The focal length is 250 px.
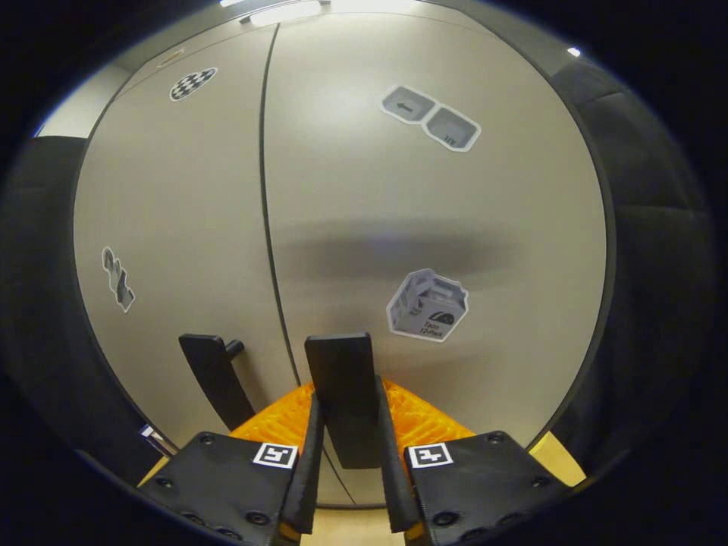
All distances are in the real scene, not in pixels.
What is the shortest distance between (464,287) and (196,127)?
0.669ft

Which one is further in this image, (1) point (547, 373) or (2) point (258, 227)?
(1) point (547, 373)

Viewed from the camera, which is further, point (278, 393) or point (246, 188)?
point (278, 393)

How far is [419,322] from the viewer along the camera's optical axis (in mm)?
130

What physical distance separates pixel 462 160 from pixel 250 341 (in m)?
0.170

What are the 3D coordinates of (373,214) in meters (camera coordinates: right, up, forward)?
(0.005, 0.033, 0.118)

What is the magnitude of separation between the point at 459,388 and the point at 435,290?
0.276 ft

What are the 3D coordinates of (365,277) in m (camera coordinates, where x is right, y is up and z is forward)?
(0.001, -0.002, 0.124)

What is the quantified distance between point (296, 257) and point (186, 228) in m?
0.073

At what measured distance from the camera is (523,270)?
12.7 cm

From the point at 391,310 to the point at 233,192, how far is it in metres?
0.114

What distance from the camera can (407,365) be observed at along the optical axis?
134 mm

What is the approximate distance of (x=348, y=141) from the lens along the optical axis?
4.36 inches

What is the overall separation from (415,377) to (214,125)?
0.722 ft

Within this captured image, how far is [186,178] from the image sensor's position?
0.109 m

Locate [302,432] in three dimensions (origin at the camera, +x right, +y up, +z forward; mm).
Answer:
(-24, -73, 76)

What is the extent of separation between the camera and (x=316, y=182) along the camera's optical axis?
0.375ft

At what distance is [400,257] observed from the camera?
12.3 cm

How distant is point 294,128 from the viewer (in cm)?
10.8

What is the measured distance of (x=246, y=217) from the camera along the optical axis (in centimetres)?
11.6
